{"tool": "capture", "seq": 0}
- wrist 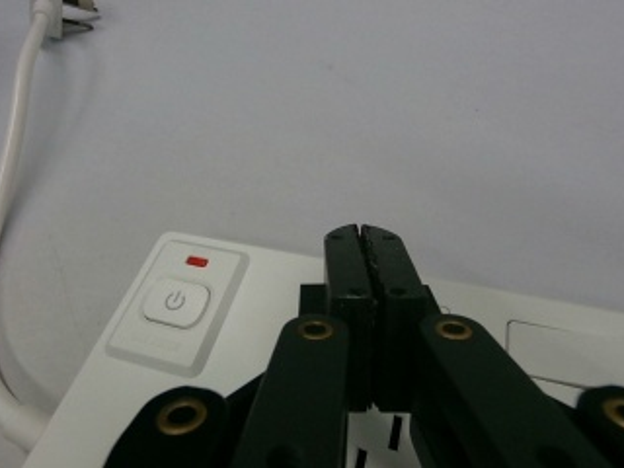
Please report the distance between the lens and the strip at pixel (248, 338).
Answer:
11.0 centimeters.
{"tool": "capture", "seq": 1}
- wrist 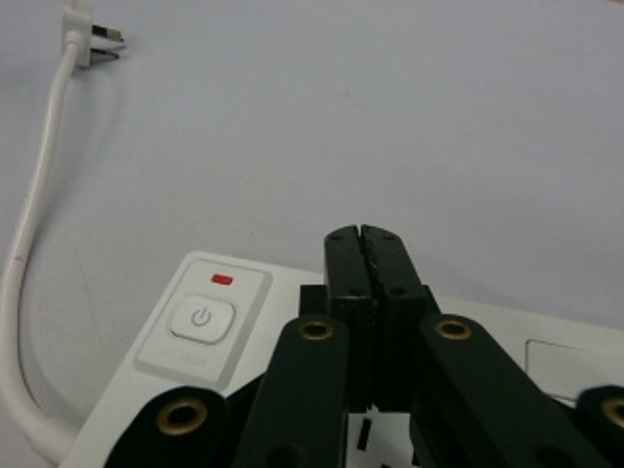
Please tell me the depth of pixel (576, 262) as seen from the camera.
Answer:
14.8 centimeters.
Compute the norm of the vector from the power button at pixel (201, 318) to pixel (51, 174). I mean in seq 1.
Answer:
15.0 centimeters.
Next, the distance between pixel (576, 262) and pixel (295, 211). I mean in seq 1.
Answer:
10.8 centimeters.
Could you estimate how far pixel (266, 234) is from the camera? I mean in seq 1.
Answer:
17.4 centimeters.
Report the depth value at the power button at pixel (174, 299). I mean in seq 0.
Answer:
11.8 centimeters.
